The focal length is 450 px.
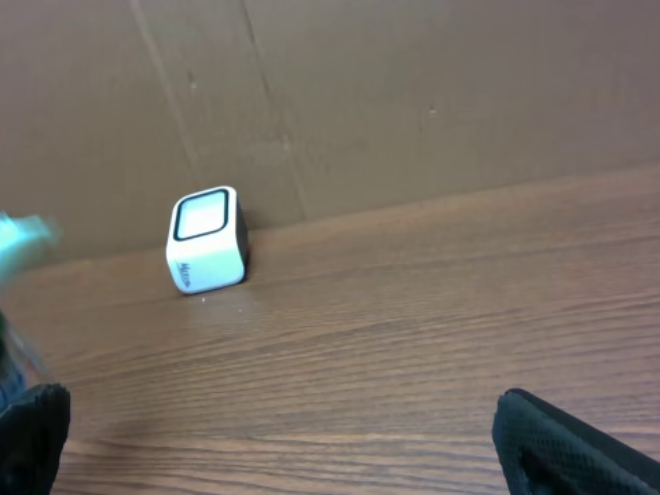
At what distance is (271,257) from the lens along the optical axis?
1.880 feet

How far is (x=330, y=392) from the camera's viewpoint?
345 mm

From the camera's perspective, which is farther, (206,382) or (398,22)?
(398,22)

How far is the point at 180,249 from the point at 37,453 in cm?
45.2

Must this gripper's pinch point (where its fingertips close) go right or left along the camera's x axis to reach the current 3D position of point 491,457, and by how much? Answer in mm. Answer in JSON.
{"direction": "right", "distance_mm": 105}

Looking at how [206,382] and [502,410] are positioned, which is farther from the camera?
[206,382]

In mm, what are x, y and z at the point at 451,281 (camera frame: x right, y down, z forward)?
(114, 32, 438)

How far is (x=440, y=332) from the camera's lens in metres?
0.38

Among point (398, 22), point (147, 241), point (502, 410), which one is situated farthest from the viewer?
point (147, 241)

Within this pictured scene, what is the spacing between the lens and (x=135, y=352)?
45.0 cm

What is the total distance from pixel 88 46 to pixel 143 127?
0.410 feet

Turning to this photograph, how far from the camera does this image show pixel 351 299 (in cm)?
45.0

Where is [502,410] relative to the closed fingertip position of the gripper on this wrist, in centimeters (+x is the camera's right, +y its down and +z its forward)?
(4.6, -0.1, 0.2)

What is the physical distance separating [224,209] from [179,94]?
18.1 centimetres

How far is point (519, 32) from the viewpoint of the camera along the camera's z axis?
51.1 centimetres

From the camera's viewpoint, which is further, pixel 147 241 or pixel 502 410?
pixel 147 241

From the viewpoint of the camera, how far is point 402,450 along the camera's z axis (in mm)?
290

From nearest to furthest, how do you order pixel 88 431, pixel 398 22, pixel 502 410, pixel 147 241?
pixel 502 410, pixel 88 431, pixel 398 22, pixel 147 241

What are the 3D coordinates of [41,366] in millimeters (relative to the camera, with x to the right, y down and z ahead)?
(-323, 134, 467)

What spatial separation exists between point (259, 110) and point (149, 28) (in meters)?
0.17

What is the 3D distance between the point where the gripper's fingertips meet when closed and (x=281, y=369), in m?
0.30

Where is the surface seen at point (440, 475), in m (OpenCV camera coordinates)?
(0.064, 0.134, 0.270)

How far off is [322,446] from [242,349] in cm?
14.1

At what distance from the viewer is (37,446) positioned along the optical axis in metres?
0.08

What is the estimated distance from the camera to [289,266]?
0.54 meters

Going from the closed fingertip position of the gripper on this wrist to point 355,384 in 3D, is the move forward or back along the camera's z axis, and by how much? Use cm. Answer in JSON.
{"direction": "forward", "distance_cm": 25.2}

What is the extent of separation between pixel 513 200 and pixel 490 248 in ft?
0.37
